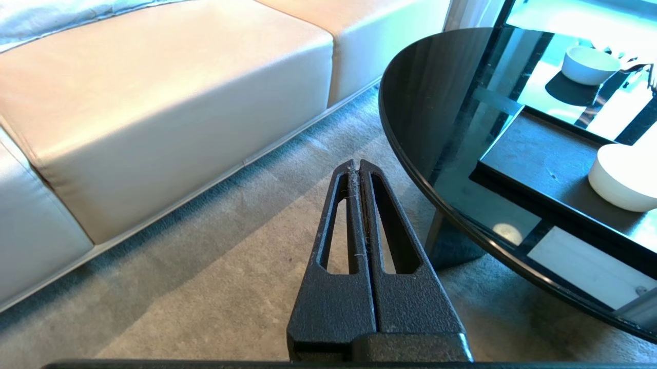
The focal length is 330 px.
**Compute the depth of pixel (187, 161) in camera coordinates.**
31.3 inches.

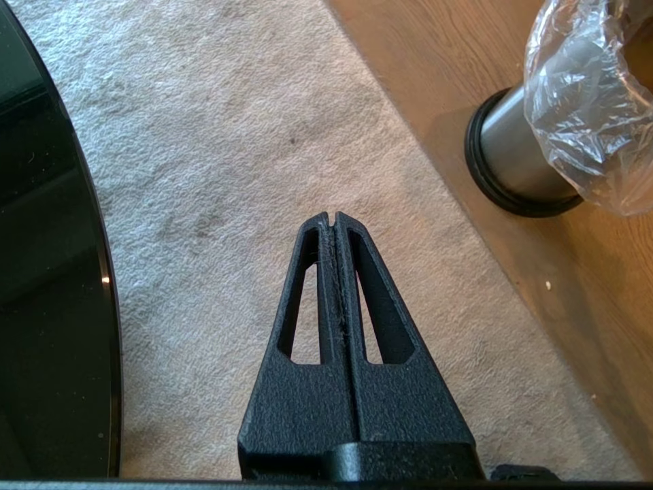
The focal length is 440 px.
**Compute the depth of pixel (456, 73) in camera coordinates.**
32.3 inches.

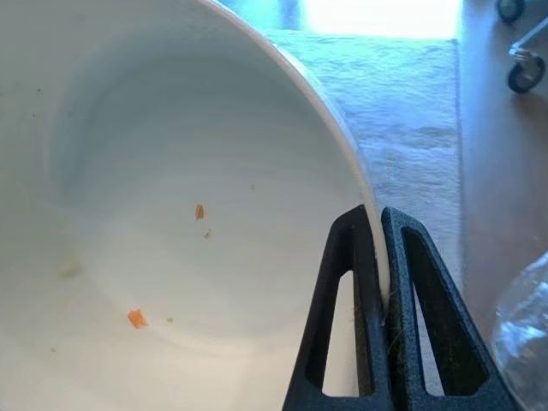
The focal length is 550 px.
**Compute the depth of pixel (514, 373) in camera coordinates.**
23.6 inches.

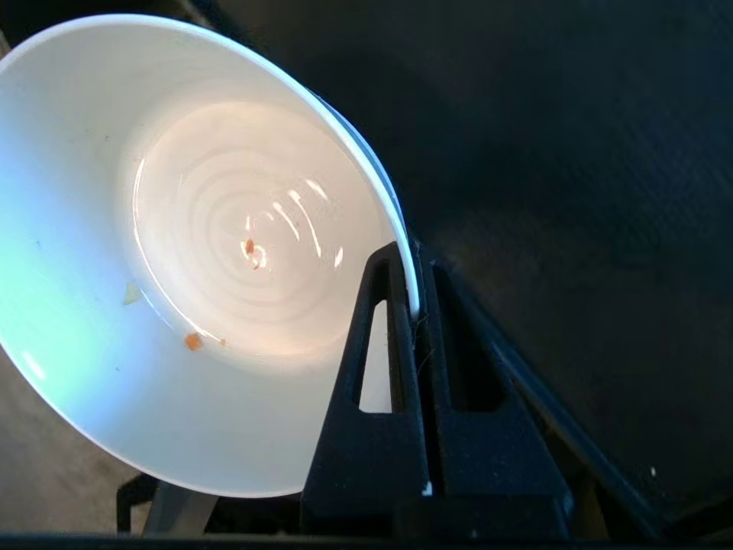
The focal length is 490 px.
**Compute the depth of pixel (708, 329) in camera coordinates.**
7.7 inches.

